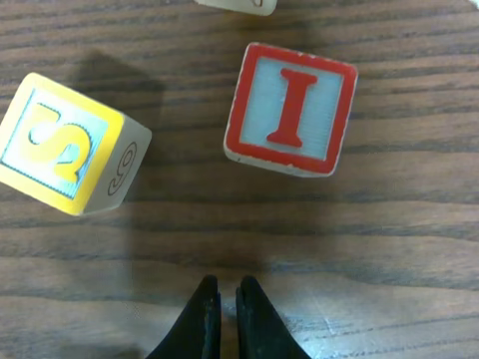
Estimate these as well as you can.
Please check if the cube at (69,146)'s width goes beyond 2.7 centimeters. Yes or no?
Yes
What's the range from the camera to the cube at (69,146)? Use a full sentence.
As far as I can tell, the cube at (69,146) is 8.3 centimeters from the camera.
